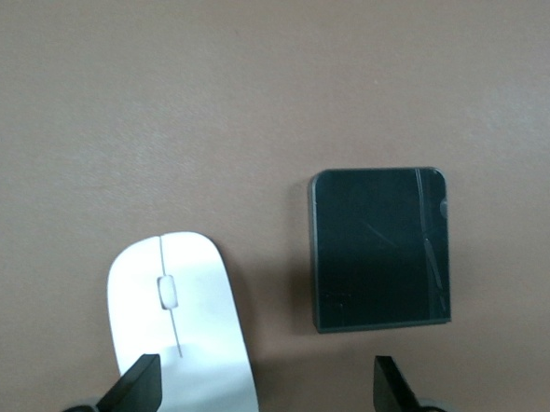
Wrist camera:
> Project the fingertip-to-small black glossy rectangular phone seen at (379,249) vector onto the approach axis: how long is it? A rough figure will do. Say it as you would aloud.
Three centimetres.
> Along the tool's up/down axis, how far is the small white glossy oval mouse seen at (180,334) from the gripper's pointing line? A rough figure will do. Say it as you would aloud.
Up: one centimetre.
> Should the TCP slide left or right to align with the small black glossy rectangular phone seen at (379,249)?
Right.
